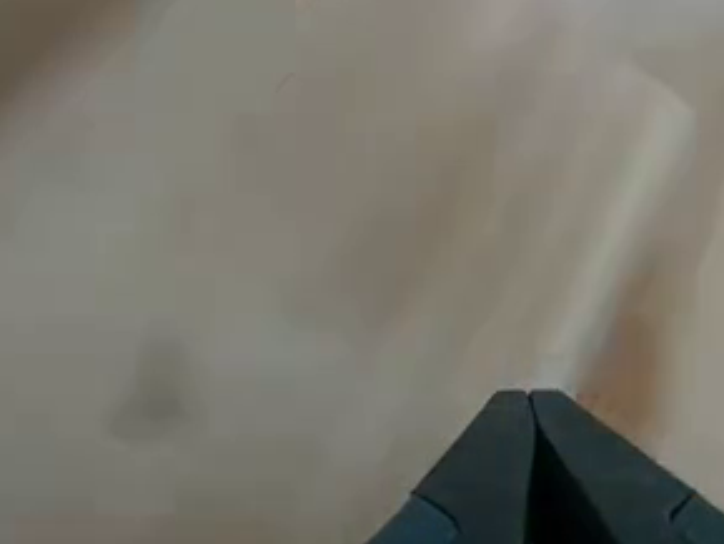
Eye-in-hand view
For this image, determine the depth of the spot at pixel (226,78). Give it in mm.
about 128 millimeters
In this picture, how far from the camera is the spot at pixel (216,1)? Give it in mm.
about 133 millimeters
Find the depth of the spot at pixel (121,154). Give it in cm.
about 11.9 centimeters
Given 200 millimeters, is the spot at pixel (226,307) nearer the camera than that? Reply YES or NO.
YES
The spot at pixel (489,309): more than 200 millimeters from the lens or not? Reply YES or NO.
NO
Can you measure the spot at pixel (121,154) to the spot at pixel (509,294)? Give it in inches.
about 2.4 inches
